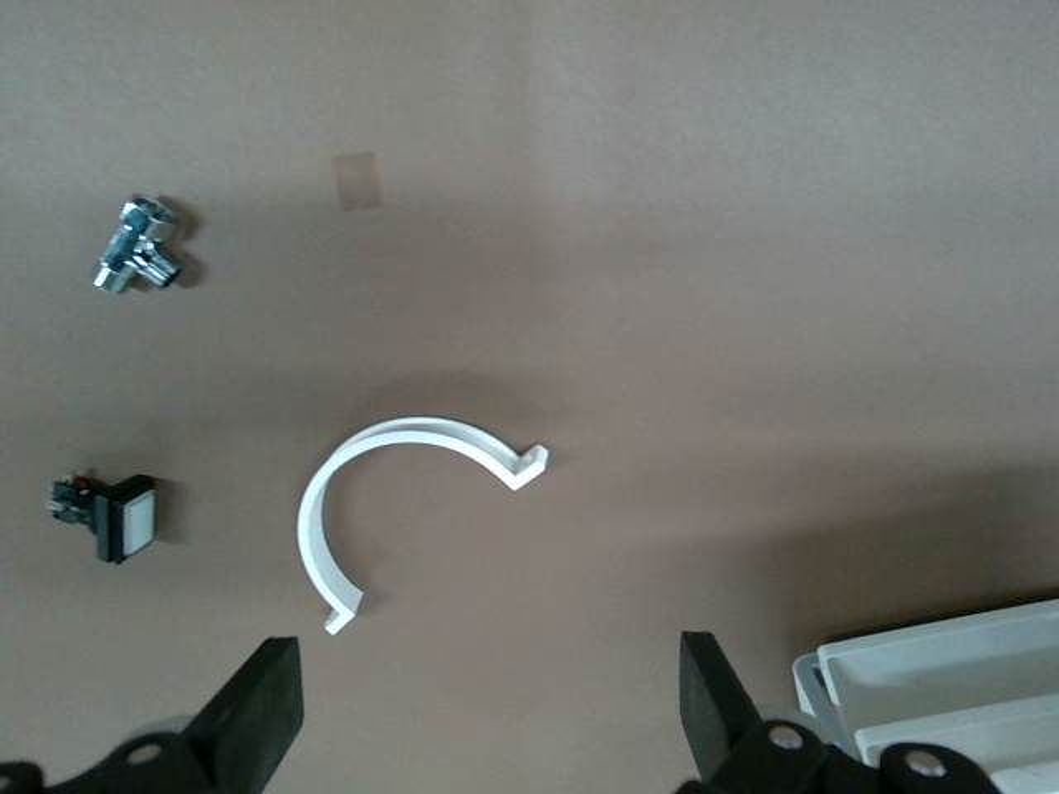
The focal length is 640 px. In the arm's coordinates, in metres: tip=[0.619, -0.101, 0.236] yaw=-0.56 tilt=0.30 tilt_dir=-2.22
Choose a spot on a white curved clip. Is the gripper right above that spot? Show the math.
White curved clip: pixel (315, 523)
Where the gripper would land: (526, 357)
Gap right in the picture ≈ -0.143 m
Gap up in the picture ≈ -0.111 m
Picture right, in the arm's axes = (cos(yaw), sin(yaw)) = (cos(-0.56), sin(-0.56)) = (0.847, -0.531)
Picture up, in the arm's axes = (-sin(yaw), cos(yaw)) = (0.531, 0.847)
Move = gap right × picture right + gap up × picture up = -0.143 × (0.847, -0.531) + (-0.111) × (0.531, 0.847) = (-0.180, -0.018) m
Target = tip + move = (0.619, -0.101) + (-0.180, -0.018) = (0.439, -0.119) m
Length of the move = √((-0.180)² + (-0.018)²) = 0.181 m
Lined up (within 0.02 m)? 0.181 ≥ 0.02, so no
